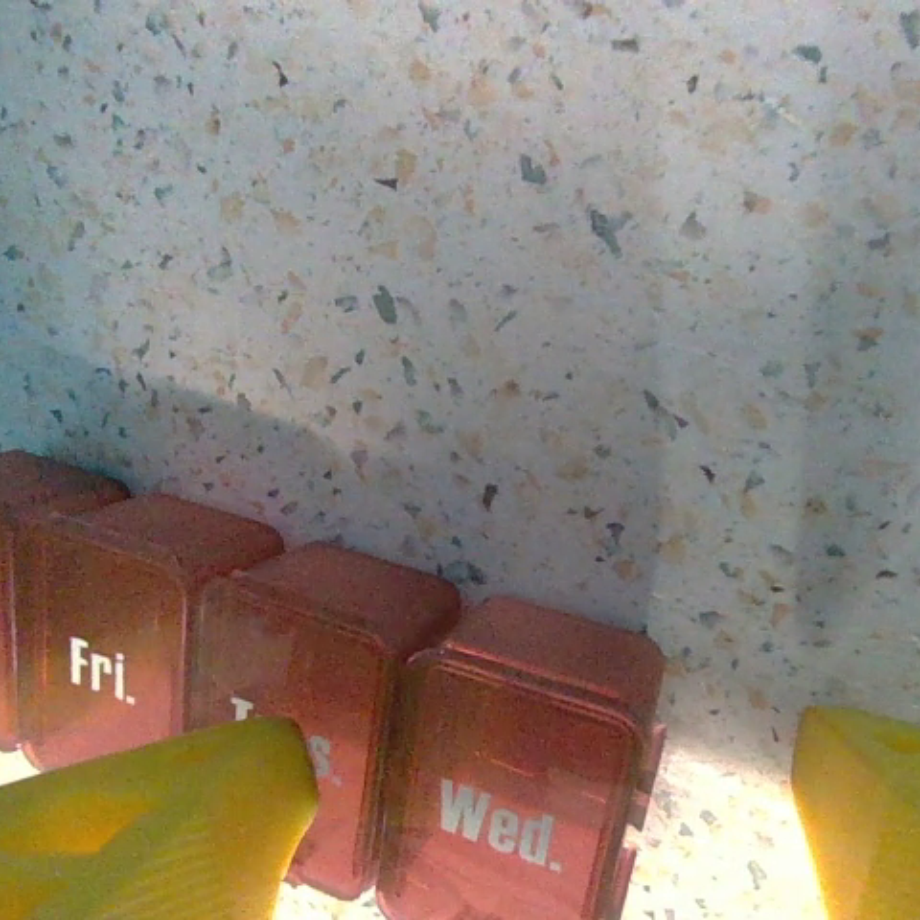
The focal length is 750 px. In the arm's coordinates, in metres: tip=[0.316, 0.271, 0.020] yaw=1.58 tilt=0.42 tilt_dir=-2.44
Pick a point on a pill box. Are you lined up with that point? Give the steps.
Pill box: at (301, 712)
Where the gripper would land: (542, 746)
Offset right in the image ≈ -0.028 m
Offset up in the image ≈ 0.006 m
Image right, in the arm's axes = (cos(yaw), sin(yaw)) = (cos(1.58), sin(1.58)) = (-0.009, 1.000)
Image up, in the arm's axes = (-sin(yaw), cos(yaw)) = (-1.000, -0.009)
Move = offset right * image right + offset up * image up = -0.028 * (-0.009, 1.000) + 0.006 * (-1.000, -0.009) = (-0.006, -0.028) m
New position = tip + move = (0.316, 0.271) + (-0.006, -0.028) = (0.310, 0.243) m
Distance to move = sqrt((-0.006)^2 + (-0.028)^2) = 0.029 m
Lined up (within 0.02 m)? 0.029 >= 0.02, so no
